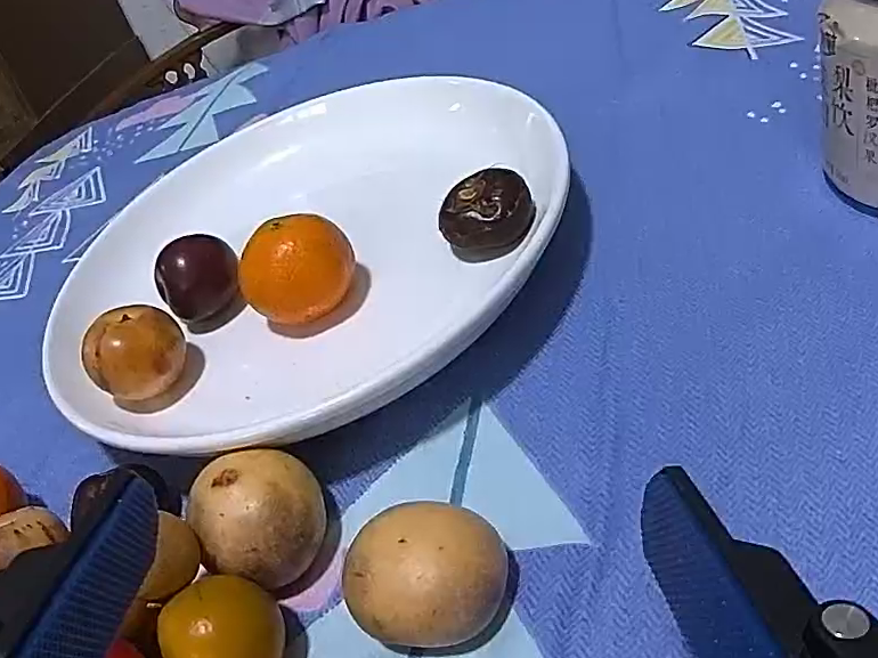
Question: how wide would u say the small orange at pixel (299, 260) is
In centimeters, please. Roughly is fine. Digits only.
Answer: 5

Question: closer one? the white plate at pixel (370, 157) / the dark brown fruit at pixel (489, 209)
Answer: dark brown fruit

